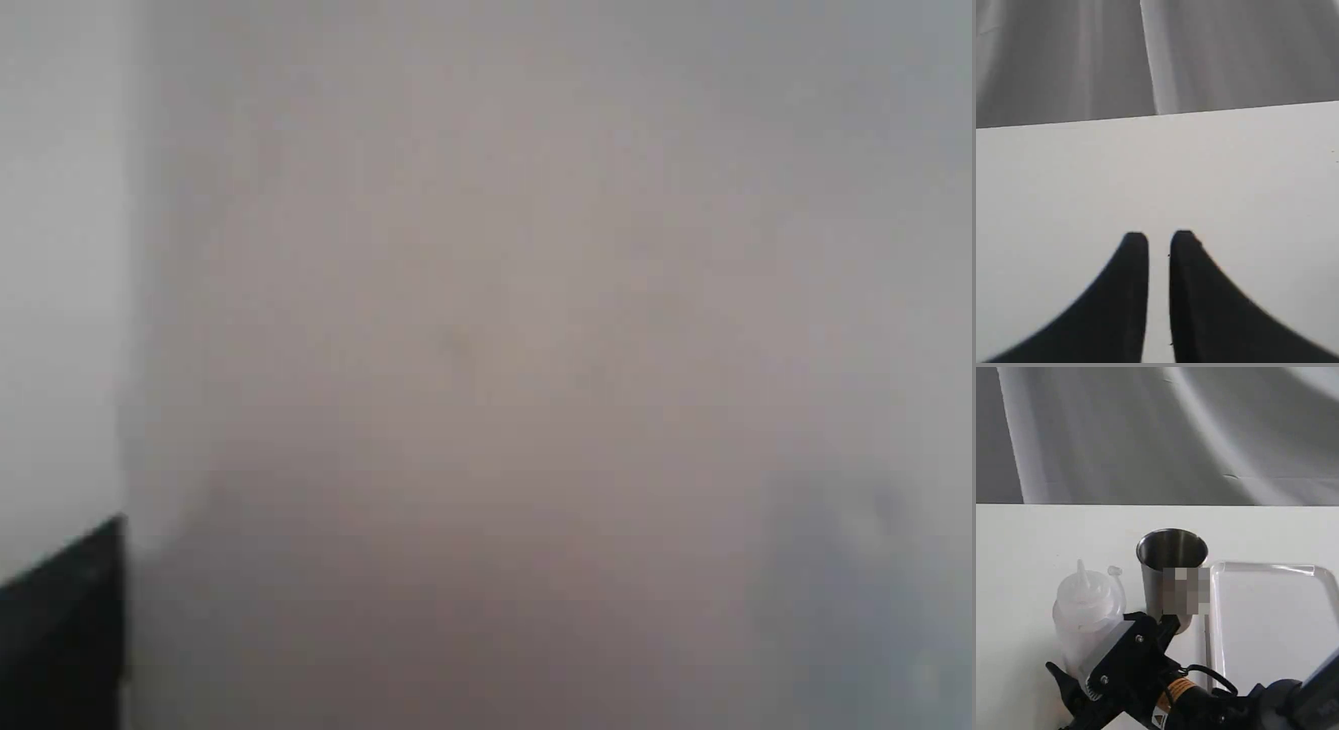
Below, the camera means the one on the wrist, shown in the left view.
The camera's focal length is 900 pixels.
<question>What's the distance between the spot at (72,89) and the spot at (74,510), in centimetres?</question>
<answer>Approx. 20.0 cm</answer>
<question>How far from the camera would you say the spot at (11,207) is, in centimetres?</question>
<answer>Approx. 24.8 cm</answer>
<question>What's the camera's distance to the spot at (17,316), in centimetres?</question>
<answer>Approx. 21.2 cm</answer>
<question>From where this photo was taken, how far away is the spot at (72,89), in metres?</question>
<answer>Approx. 0.317 m</answer>
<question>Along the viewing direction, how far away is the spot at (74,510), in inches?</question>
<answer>Approx. 6.9 in</answer>
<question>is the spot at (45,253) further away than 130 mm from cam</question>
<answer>Yep</answer>
